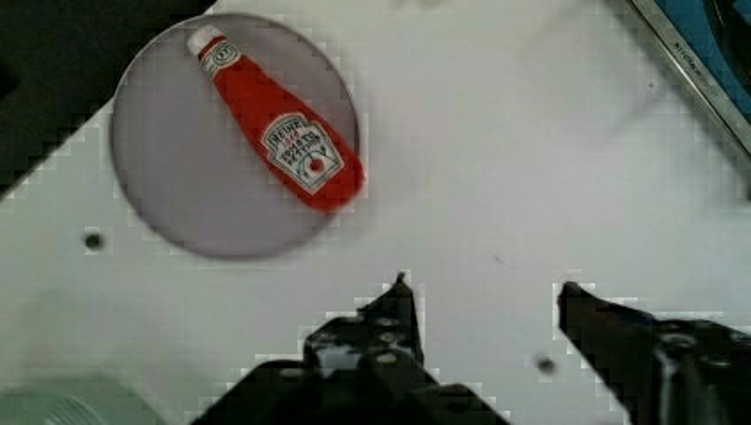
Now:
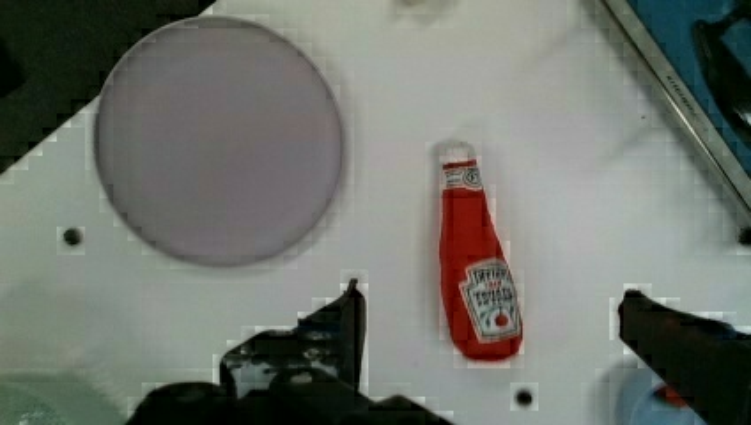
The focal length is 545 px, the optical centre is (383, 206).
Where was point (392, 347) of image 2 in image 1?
hidden
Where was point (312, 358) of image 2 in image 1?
on the gripper
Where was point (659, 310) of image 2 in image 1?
on the gripper
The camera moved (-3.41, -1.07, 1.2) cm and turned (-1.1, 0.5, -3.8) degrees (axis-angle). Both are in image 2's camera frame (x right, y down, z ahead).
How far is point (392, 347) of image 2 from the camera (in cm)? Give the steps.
In image 1: hidden, so can't triangulate
Estimated depth ≈ 54.0 cm
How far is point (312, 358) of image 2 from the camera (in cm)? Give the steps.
In image 1: it moves with the camera, so can't triangulate
Estimated depth ≈ 11.2 cm
